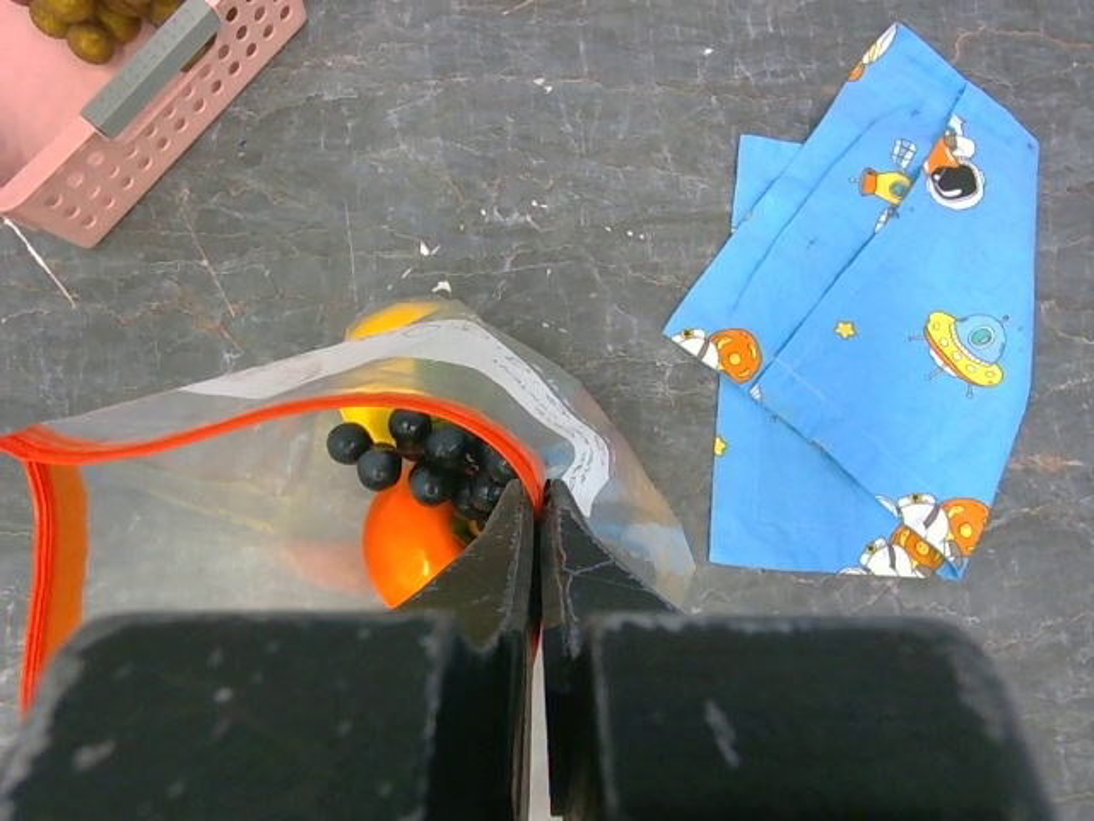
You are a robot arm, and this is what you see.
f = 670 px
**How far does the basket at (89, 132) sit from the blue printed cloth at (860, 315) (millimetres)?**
Around 422mm, point to point.

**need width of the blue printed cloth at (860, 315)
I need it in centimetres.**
Probably around 20.5cm.

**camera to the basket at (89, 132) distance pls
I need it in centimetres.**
The camera is 30.4cm from the basket at (89, 132).

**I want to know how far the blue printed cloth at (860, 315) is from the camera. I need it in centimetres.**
40.7cm from the camera.

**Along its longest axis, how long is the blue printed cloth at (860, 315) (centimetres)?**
About 33.1cm, I think.

